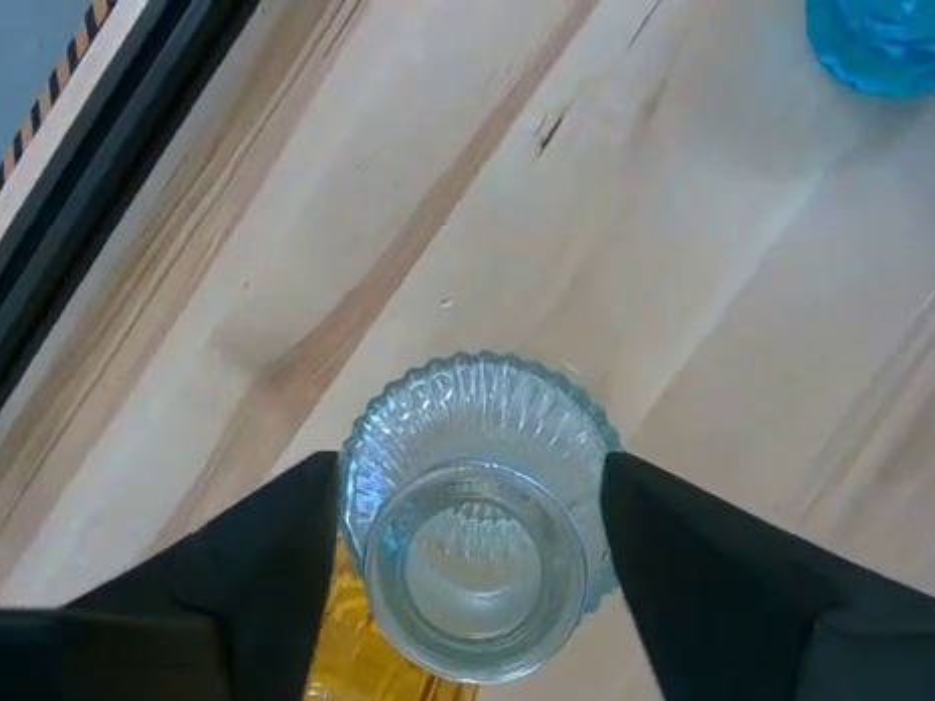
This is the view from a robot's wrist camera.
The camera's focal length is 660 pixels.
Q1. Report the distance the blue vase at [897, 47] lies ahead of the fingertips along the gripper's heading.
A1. 9.0 cm

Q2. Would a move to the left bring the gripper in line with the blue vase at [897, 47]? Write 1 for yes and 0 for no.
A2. 0

